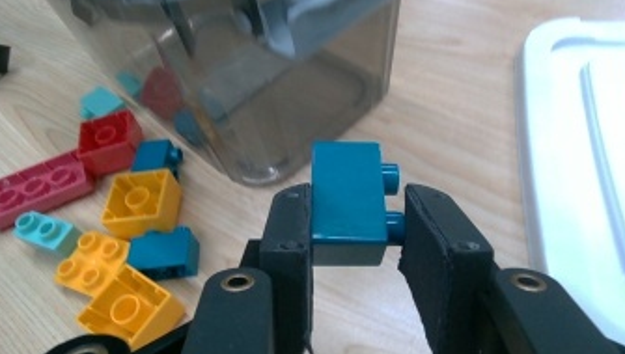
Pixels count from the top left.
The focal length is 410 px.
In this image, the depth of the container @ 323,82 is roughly 202 mm.
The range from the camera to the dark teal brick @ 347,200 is 100 mm.
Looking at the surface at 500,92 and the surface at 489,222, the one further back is the surface at 500,92.
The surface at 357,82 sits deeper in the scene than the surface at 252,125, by 37 mm.
